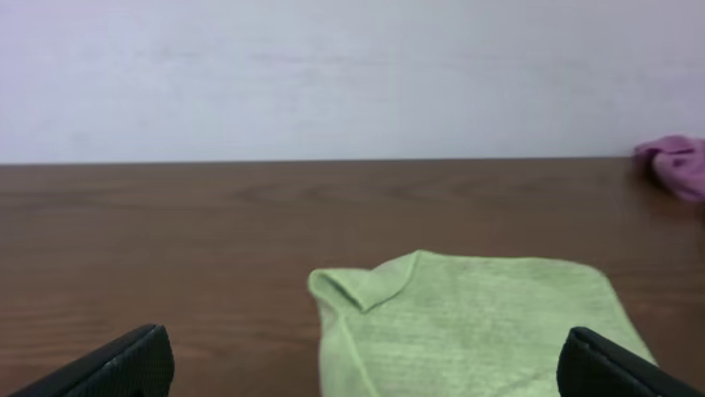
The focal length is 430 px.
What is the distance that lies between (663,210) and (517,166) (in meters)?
0.207

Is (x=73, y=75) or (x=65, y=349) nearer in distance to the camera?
(x=65, y=349)

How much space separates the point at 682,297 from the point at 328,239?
369 mm

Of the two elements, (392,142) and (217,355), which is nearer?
(217,355)

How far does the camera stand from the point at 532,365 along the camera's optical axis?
0.335 meters

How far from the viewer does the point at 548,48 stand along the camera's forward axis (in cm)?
64.4

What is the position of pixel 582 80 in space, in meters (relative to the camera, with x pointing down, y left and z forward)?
(-0.192, -0.375, 0.678)

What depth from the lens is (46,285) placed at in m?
0.385

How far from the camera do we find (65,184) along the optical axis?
542mm

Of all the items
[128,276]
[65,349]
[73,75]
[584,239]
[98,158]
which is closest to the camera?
[65,349]

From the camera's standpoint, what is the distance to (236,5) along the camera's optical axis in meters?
0.553

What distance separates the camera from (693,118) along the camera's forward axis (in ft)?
2.443

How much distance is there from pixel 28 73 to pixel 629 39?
0.873m

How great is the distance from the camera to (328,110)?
64.0cm

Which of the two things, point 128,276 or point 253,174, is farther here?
point 253,174

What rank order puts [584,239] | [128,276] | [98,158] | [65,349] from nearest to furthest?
[65,349] < [128,276] < [584,239] < [98,158]

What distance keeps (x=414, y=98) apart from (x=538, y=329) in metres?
0.396

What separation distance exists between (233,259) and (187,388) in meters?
0.149

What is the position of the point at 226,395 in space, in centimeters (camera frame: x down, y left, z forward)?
(13.9, 8.9, 30.0)

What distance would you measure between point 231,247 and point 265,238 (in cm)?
3.8

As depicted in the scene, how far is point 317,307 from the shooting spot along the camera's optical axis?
38.0cm

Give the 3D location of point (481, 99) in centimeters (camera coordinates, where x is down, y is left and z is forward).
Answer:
(-15.7, -20.5, 66.9)

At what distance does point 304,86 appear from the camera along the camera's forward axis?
618 mm
